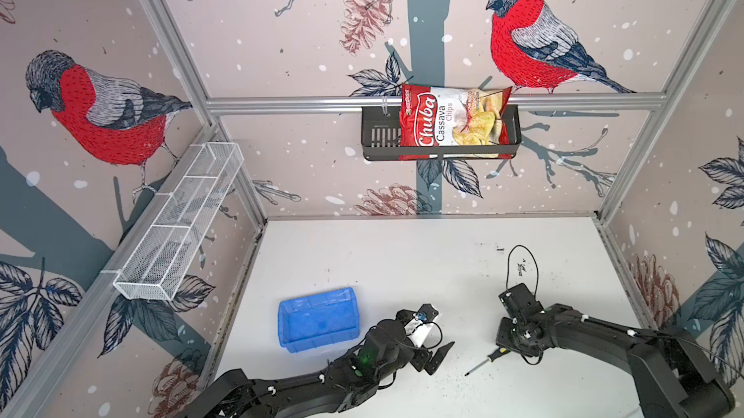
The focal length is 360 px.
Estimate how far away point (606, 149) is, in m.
1.078
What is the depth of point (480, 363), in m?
0.903
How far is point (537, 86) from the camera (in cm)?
94.6
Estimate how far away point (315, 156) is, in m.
1.106
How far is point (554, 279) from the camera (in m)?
1.068
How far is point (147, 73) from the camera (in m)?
0.777
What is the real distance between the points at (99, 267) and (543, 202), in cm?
119.0
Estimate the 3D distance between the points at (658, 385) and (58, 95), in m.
0.986
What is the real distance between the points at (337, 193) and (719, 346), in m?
1.101
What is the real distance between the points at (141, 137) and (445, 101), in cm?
67.0
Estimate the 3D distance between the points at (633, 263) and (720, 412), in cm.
74.4
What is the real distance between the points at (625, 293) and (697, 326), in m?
0.204
